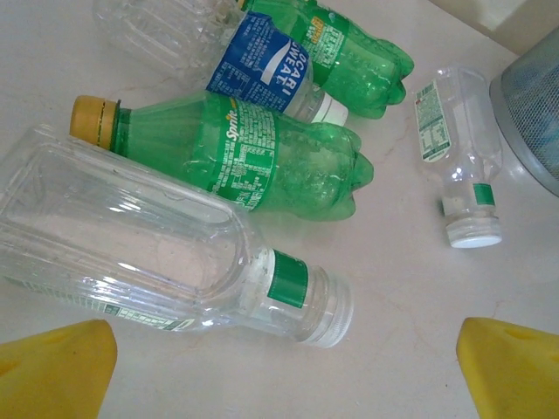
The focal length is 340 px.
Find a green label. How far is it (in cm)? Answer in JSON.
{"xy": [290, 283], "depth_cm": 15.9}
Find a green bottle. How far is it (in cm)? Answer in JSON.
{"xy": [265, 161], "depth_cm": 17.0}
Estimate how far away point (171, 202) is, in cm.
13.9
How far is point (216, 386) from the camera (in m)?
0.17
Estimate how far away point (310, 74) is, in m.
0.21
